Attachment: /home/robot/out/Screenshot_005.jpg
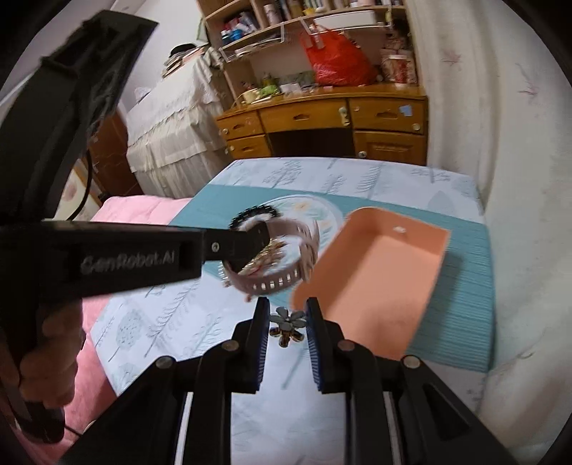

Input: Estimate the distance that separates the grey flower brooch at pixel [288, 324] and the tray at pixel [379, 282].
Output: around 167 mm
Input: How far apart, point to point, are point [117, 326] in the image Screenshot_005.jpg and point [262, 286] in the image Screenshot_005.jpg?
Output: around 394 mm
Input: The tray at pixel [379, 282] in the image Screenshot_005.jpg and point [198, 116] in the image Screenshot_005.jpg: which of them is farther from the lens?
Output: point [198, 116] in the image Screenshot_005.jpg
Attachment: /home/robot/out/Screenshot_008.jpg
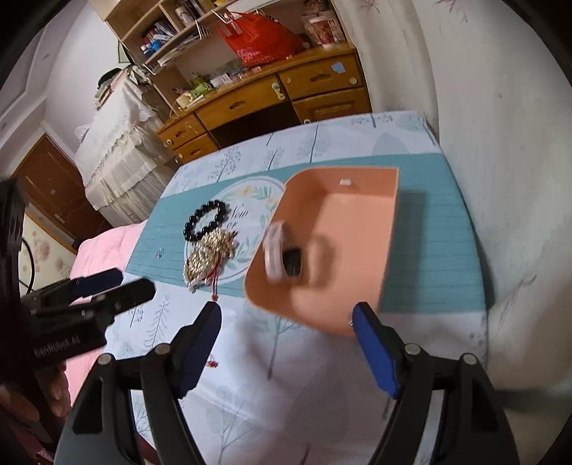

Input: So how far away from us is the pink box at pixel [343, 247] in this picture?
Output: around 239 mm
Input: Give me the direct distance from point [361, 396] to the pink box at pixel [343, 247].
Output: around 157 mm
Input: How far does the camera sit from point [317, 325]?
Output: around 204 mm
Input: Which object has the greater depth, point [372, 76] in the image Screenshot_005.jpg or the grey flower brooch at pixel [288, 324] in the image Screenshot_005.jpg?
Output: point [372, 76] in the image Screenshot_005.jpg
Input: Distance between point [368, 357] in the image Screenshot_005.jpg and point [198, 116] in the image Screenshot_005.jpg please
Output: around 1566 mm
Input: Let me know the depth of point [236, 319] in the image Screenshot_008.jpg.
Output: around 247 mm
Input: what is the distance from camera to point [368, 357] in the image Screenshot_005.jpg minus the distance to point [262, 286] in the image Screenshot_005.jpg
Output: around -78 mm
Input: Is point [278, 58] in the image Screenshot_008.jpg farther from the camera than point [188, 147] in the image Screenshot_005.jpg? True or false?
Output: false
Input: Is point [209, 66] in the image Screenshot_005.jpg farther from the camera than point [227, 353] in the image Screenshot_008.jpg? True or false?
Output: true
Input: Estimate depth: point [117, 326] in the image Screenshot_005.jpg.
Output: around 322 mm
